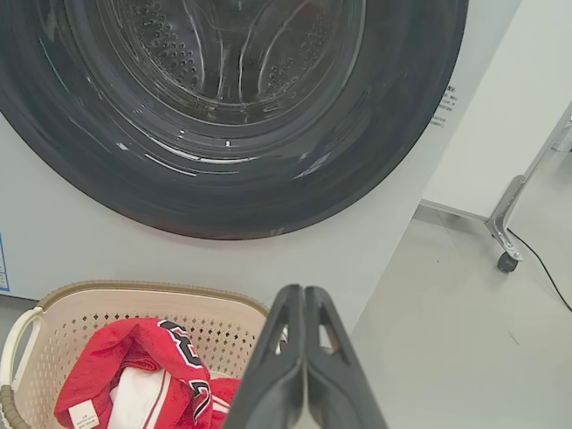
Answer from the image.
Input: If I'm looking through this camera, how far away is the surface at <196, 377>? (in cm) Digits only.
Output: 46.3
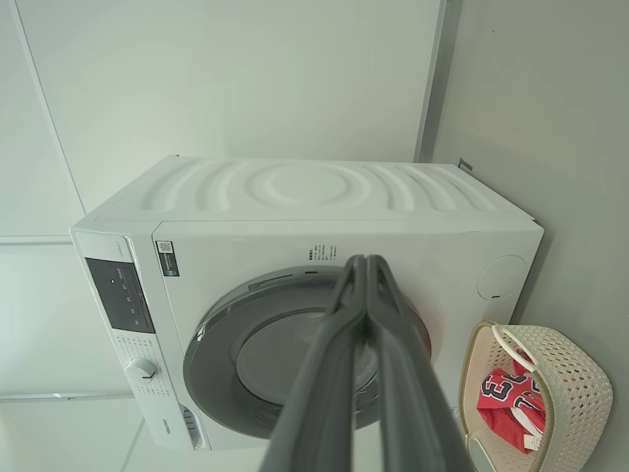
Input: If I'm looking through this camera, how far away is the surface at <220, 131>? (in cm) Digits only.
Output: 105.9
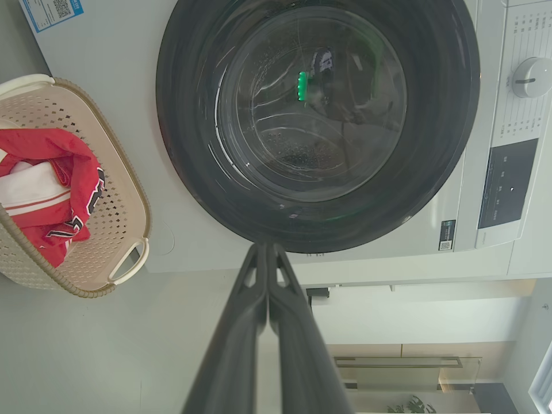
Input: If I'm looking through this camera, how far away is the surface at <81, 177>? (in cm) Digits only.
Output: 39.6
